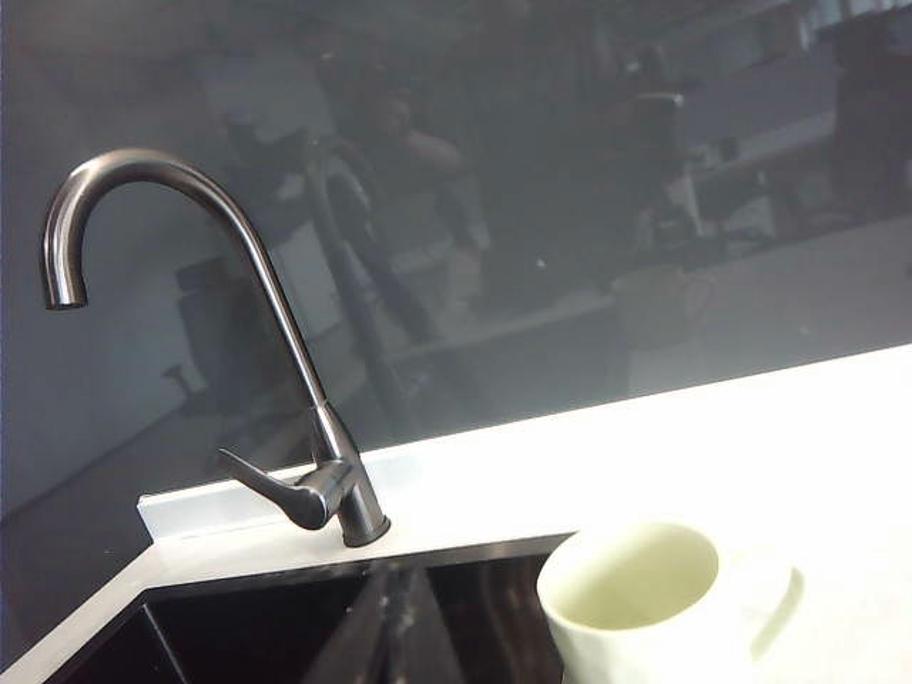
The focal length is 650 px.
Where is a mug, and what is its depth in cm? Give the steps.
Pixel: (644, 599)
Endpoints: (540, 602), (797, 602)
Apparent size = 797 - 540 = 257 px
Actual size ≈ 12.9 cm
Distance from the camera = focal length × actual size / apparent size = 650 × 12.9 / 257 = 32.6 cm
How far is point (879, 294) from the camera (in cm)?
52.3
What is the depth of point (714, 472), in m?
0.534
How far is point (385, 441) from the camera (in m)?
0.690
